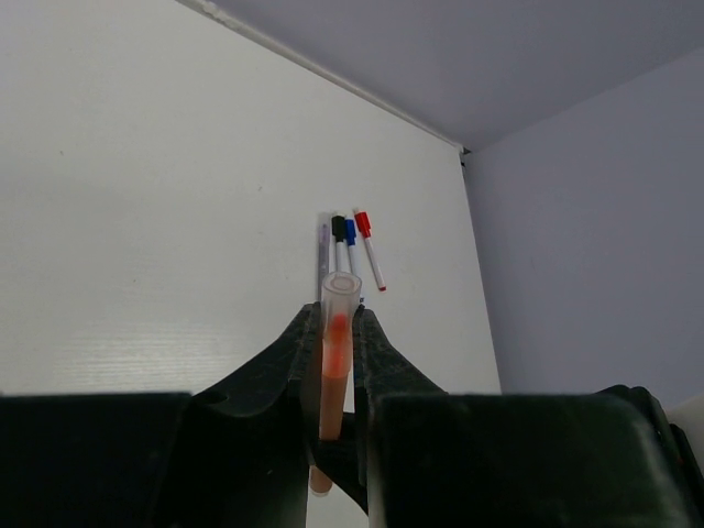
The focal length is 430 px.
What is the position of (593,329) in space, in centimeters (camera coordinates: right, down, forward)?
(37.9, 9.4, 68.0)

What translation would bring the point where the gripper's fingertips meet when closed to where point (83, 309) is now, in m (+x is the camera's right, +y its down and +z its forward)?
(-0.197, 0.013, 0.169)

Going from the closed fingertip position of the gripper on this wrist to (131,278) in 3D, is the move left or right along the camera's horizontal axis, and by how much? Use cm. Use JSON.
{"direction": "left", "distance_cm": 17.6}

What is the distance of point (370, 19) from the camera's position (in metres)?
0.52

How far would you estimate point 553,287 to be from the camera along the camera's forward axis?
730 mm

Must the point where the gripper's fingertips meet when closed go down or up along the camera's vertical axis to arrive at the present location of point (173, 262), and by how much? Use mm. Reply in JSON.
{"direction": "up", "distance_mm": 23}

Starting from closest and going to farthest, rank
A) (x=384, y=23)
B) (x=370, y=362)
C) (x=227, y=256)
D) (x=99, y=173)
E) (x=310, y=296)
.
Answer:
(x=370, y=362) → (x=99, y=173) → (x=227, y=256) → (x=310, y=296) → (x=384, y=23)

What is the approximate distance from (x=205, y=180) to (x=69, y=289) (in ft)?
0.52

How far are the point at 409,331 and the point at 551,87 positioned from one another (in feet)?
1.51

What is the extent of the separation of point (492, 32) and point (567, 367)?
519 mm

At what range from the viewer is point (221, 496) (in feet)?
0.16

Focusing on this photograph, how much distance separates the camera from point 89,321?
31.9 centimetres

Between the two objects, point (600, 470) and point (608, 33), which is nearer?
point (600, 470)

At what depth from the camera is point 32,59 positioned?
1.092 ft

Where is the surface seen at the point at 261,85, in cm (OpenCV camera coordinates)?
(-10.9, -21.5, 49.9)

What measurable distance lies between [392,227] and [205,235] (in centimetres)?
28.7

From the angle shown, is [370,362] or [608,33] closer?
[370,362]

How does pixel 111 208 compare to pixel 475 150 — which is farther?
pixel 475 150

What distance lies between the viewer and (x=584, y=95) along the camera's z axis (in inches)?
28.03

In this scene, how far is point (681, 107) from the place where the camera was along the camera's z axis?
635 mm

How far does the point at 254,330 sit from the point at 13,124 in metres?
0.25

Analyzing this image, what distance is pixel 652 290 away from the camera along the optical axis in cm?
63.2

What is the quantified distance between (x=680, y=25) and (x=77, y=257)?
2.527ft

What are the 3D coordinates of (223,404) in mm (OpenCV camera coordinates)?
(-21, 22, 69)

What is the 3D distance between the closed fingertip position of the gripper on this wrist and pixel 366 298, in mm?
394

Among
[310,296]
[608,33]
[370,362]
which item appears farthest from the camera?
[608,33]

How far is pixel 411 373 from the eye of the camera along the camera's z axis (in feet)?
0.29
